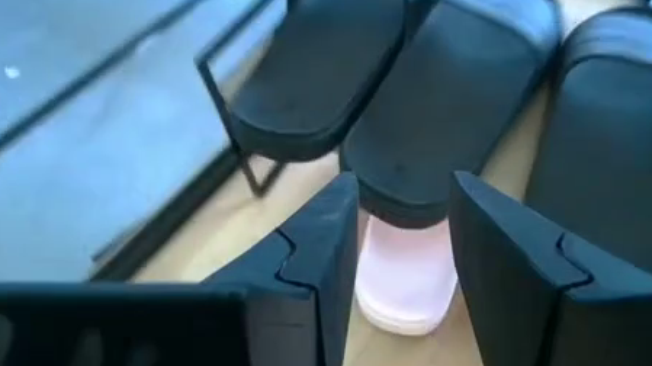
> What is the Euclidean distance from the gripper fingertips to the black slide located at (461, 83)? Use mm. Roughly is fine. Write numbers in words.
One hundred ninety-nine millimetres
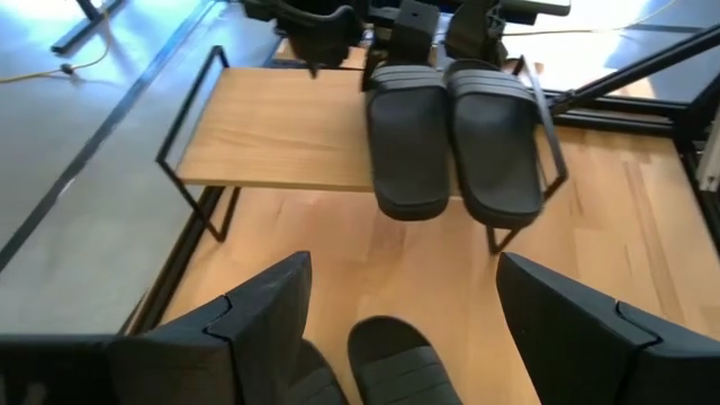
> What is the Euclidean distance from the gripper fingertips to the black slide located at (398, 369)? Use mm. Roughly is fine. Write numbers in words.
Three hundred five millimetres
